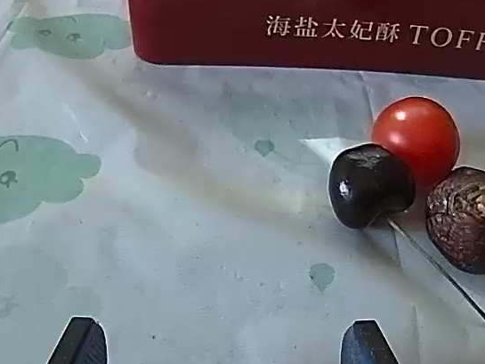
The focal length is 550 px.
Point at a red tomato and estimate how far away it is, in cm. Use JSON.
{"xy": [413, 129], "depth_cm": 17.2}
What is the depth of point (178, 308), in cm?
15.5
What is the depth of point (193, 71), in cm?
23.0
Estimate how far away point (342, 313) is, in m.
0.153
